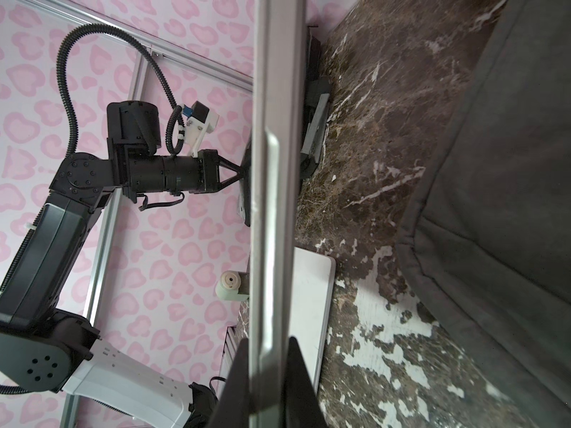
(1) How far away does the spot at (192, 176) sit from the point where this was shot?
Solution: Around 386 millimetres
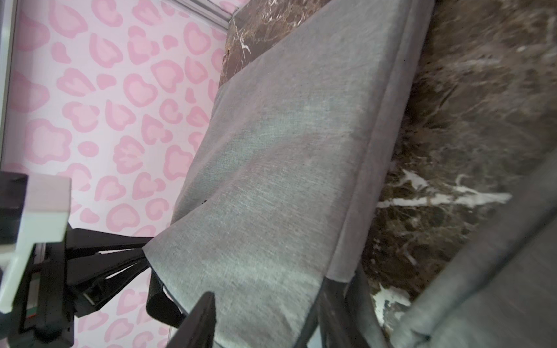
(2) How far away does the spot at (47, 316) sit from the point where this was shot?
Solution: Around 139 millimetres
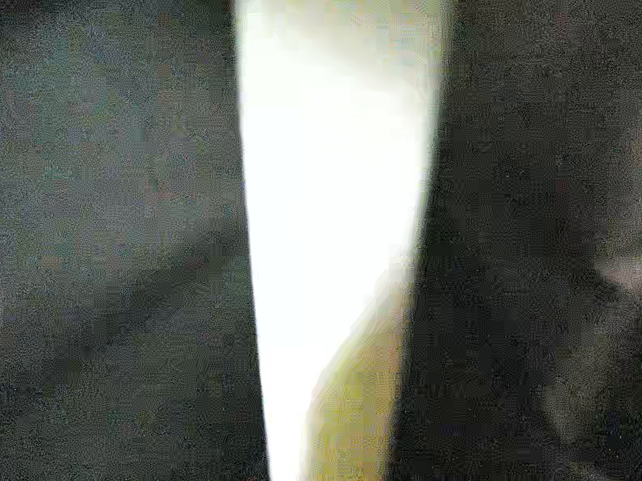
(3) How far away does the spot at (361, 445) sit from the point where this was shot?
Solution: Around 72 millimetres
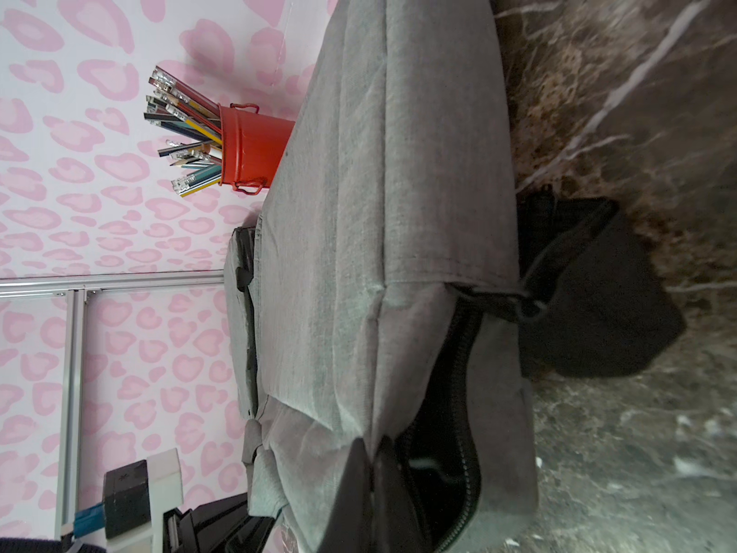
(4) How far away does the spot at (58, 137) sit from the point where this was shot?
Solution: Around 450 millimetres
